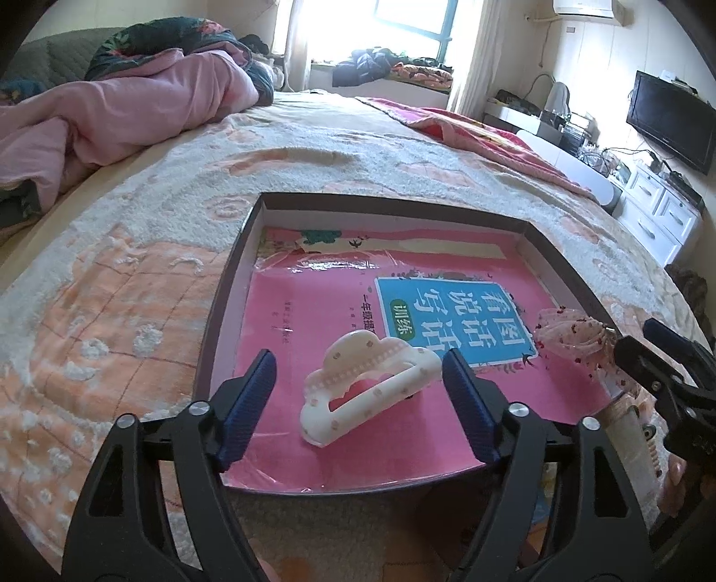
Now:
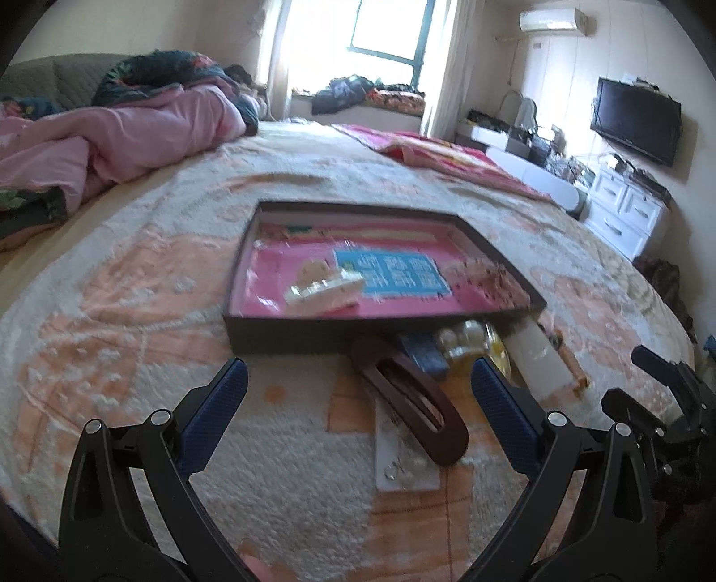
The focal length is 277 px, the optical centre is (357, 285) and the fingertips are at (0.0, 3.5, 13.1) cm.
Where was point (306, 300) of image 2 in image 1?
[340, 418]
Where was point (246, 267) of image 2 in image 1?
[238, 311]
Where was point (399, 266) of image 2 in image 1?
[472, 308]
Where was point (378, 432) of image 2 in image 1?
out of view
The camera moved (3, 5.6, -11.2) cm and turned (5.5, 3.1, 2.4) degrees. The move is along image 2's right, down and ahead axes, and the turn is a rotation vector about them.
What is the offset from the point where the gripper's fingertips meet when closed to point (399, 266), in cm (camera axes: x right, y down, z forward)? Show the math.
Match in image 1: (472, 308)
Lens distortion: small
With the camera's turn undone = (472, 308) rotated by (-5.5, -3.1, -2.4) degrees = (457, 330)
Parallax in y = 330 − 266 = 64 px
Pixels from centre = 330 − 285 = 45 px
Depth = (focal length × move down − pixels from centre × move ahead) / parallax = (277 × 5.6 − 45 × (-11.2)) / 64 = (1551.2 − (-504)) / 64 = 2055.2 / 64 = 32.1 cm
Right of the camera = (x − centre x) × depth / focal length = (399 − 357) × 32.1 / 277 = 4.9 cm
Down from the camera = (y − centre y) × depth / focal length = (266 − 285) × 32.1 / 277 = -2.2 cm
Offset = (right, down, depth) − fingertips = (4.9, -2.2, 32.1) − (0.0, 3.5, 13.1) = (4.9, -5.7, 19.0) cm
Between the fingers? no
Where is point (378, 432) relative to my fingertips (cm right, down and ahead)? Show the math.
Match in image 1: out of view, so can't triangulate
Depth by eye ≈ 15.0 cm
Right of the camera ≈ 1.3 cm
Down from the camera ≈ 8.9 cm
Offset = (right, down, depth) − fingertips = (1.3, 8.9, 15.0) − (0.0, 3.5, 13.1) = (1.3, 5.4, 1.9) cm
Between the fingers? no
